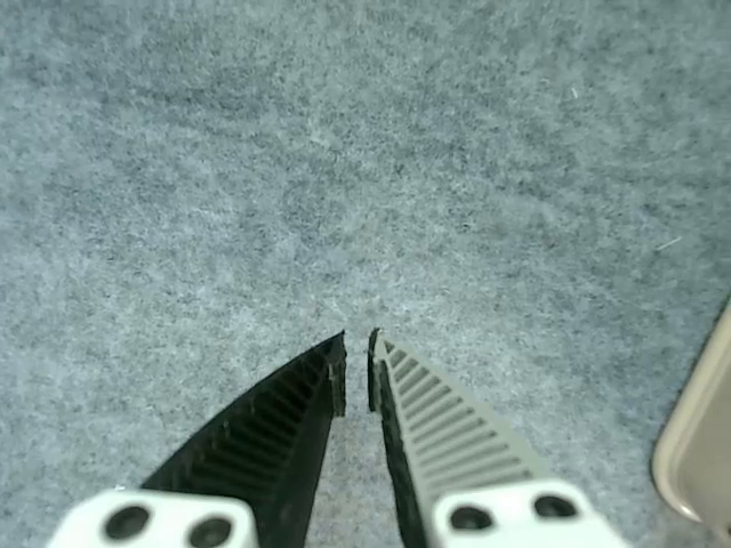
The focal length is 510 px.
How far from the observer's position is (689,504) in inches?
5.58

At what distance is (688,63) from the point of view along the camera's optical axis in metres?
0.128

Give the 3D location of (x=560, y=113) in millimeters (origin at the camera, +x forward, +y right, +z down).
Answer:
(132, 50, -41)

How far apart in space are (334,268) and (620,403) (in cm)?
8.9

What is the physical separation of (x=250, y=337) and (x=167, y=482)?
0.071m

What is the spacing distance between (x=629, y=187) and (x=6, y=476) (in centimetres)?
20.6

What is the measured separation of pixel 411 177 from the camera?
138 mm

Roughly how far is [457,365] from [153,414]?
0.092 m

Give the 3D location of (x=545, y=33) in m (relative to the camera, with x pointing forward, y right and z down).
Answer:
(0.129, 0.045, -0.060)

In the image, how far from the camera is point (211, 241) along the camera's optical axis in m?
0.145

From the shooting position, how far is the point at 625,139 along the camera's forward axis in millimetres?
132

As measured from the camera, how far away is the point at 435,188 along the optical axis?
0.138 metres

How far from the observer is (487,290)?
0.142 metres

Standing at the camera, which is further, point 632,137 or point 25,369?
point 25,369

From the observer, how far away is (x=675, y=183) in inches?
5.27

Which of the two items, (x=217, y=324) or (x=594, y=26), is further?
(x=217, y=324)

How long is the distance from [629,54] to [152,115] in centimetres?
12.4

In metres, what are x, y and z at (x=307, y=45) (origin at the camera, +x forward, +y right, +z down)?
(0.133, -0.014, -0.059)

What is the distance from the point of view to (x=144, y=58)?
0.137 meters

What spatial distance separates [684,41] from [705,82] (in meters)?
0.011
